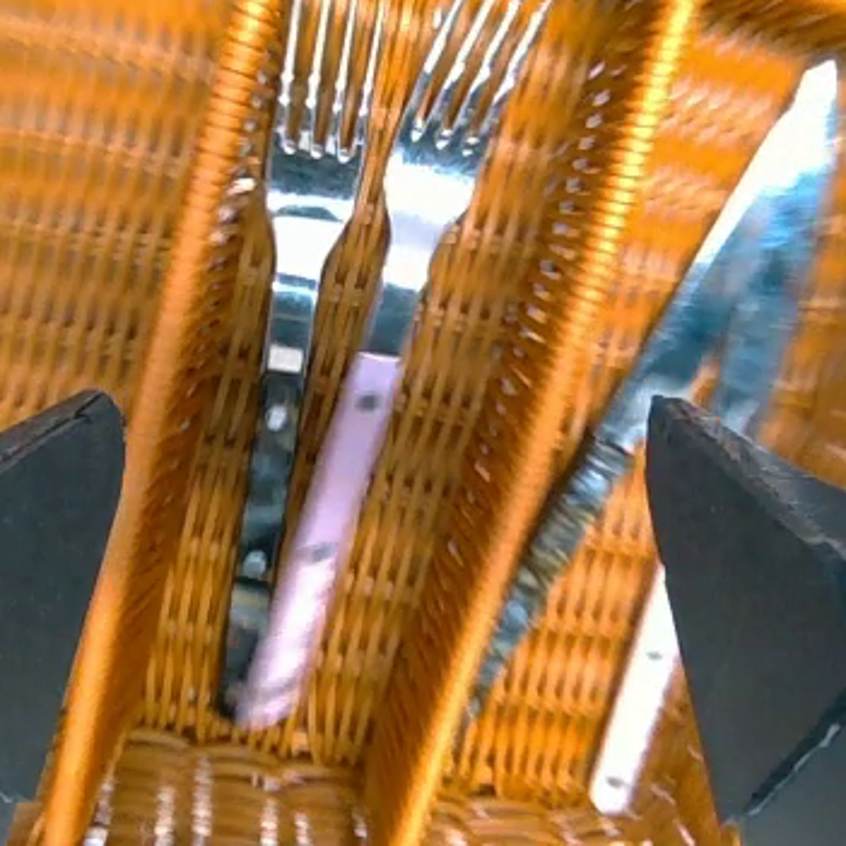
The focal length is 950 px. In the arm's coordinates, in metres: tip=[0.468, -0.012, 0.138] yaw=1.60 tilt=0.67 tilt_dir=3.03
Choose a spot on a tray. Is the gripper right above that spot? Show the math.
Tray: at (25, 87)
Spot straight below the gripper: (354, 280)
Offset right in the image: about -0.083 m
Offset up in the image: about 0.051 m
Image right, in the arm's axes = (cos(yaw), sin(yaw)) = (cos(1.60), sin(1.60)) = (-0.029, 1.000)
Image up, in the arm's axes = (-sin(yaw), cos(yaw)) = (-1.000, -0.029)
Move = offset right * image right + offset up * image up = -0.083 * (-0.029, 1.000) + 0.051 * (-1.000, -0.029) = (-0.049, -0.084) m
Goal = tip + move = (0.468, -0.012) + (-0.049, -0.084) = (0.419, -0.096) m
Length of the move = sqrt((-0.049)^2 + (-0.084)^2) = 0.097 m
Lined up (within 0.02 m)? 0.097 >= 0.02, so no
